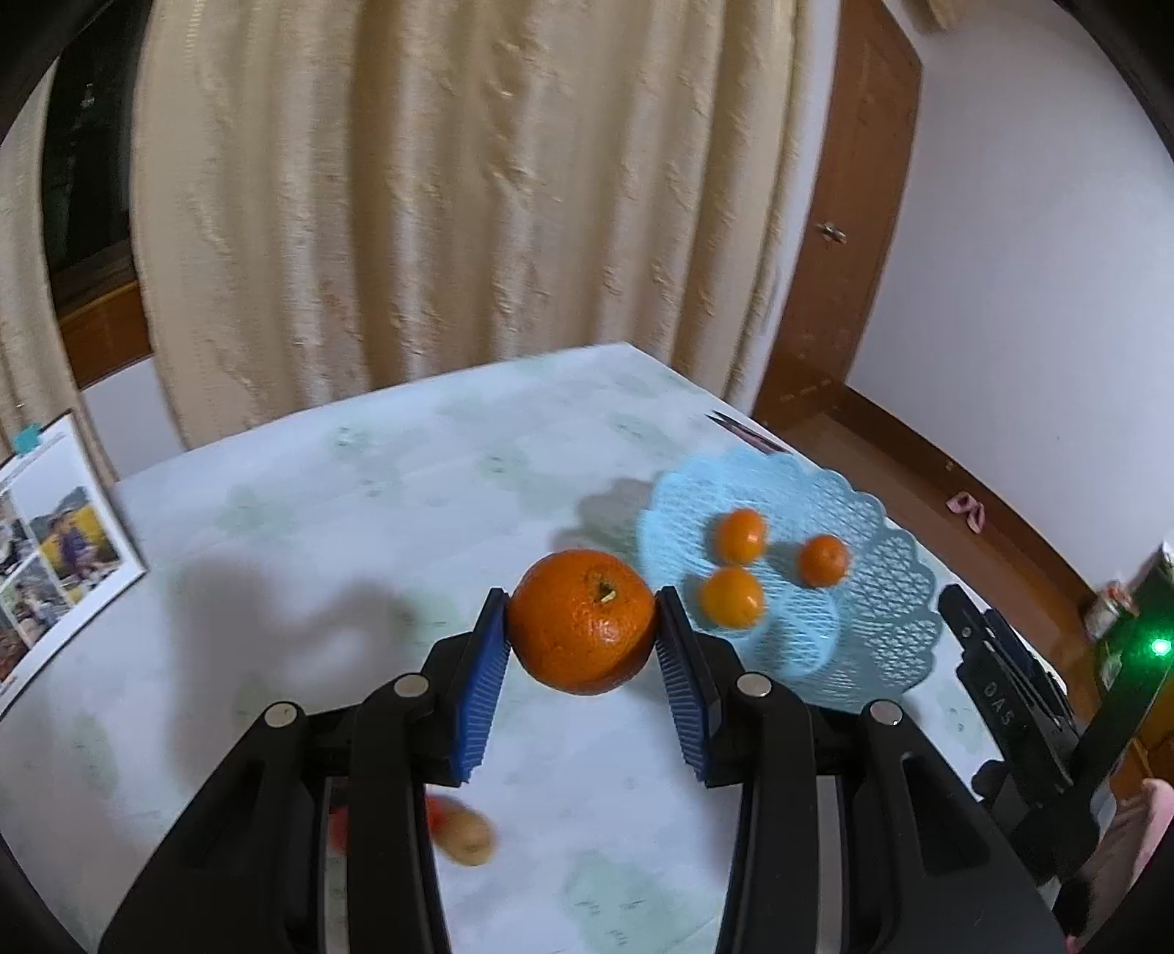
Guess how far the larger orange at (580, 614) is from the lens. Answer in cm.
10.2 cm.
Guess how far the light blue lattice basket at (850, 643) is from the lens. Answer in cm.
25.3 cm.
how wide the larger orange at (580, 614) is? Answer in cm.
Something like 3.7 cm.
